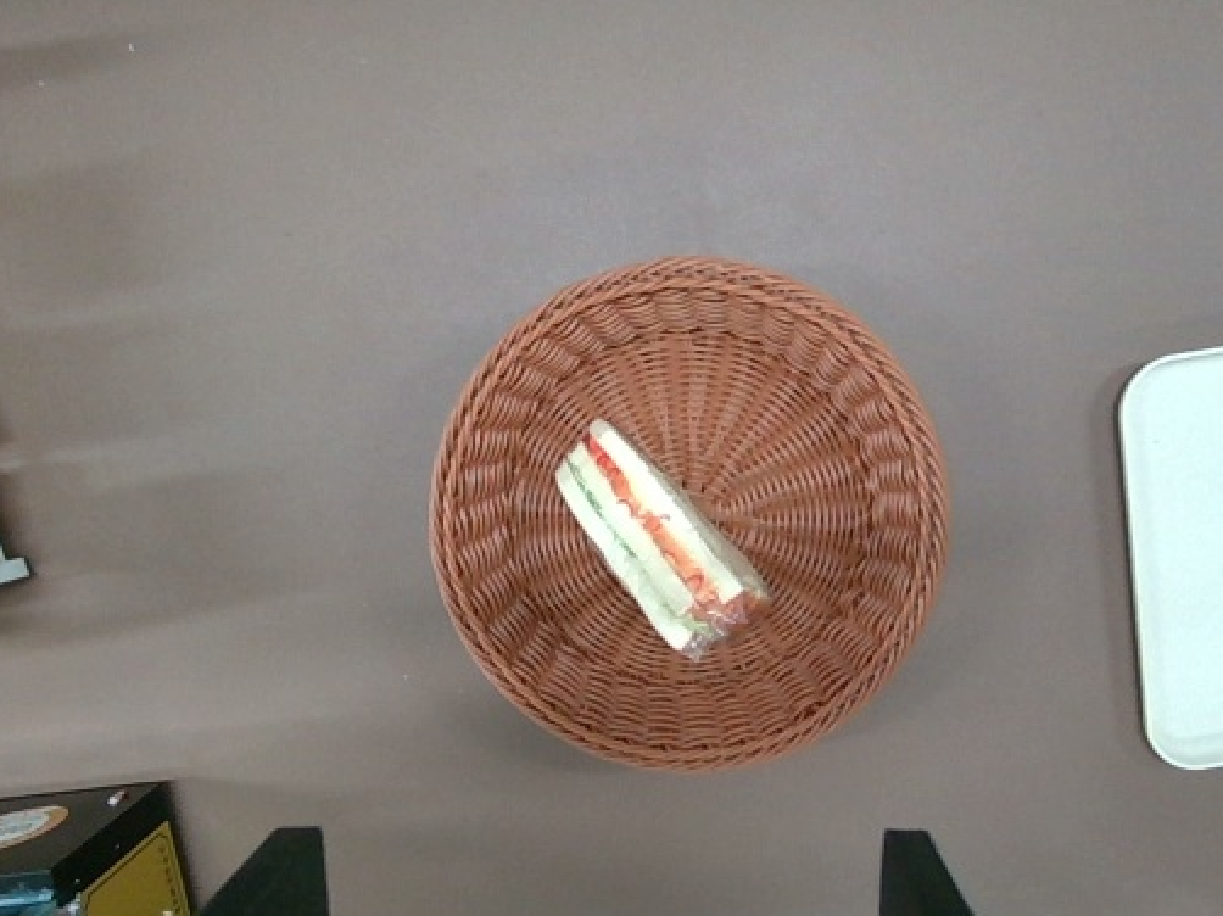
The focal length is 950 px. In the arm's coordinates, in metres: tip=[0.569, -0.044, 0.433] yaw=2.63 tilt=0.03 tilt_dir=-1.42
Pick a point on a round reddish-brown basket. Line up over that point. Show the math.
Round reddish-brown basket: at (822, 432)
Going straight down, the gripper lands at: (667, 554)
Offset right in the image ≈ 0.091 m
Offset up in the image ≈ 0.059 m
Image right, in the arm's axes = (cos(yaw), sin(yaw)) = (cos(2.63), sin(2.63)) = (-0.872, 0.490)
Image up, in the arm's axes = (-sin(yaw), cos(yaw)) = (-0.490, -0.872)
Move = offset right * image right + offset up * image up = 0.091 * (-0.872, 0.490) + 0.059 * (-0.490, -0.872) = (-0.108, -0.007) m
New position = tip + move = (0.569, -0.044) + (-0.108, -0.007) = (0.461, -0.051) m
Distance to move = sqrt((-0.108)^2 + (-0.007)^2) = 0.108 m
Lined up to begin with (within 0.02 m)? 0.108 >= 0.02, so no
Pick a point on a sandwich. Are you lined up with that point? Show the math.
Sandwich: at (659, 539)
Going straight down, the gripper lands at: (667, 554)
Offset right in the image ≈ -0.004 m
Offset up in the image ≈ 0.008 m
Image right, in the arm's axes = (cos(yaw), sin(yaw)) = (cos(2.63), sin(2.63)) = (-0.872, 0.490)
Image up, in the arm's axes = (-sin(yaw), cos(yaw)) = (-0.490, -0.872)
Move = offset right * image right + offset up * image up = -0.004 * (-0.872, 0.490) + 0.008 * (-0.490, -0.872) = (0.000, -0.009) m
New position = tip + move = (0.569, -0.044) + (0.000, -0.009) = (0.569, -0.053) m
Distance to move = sqrt(0.000^2 + (-0.009)^2) = 0.009 m
Lined up (within 0.02 m)? 0.009 < 0.02, so yes
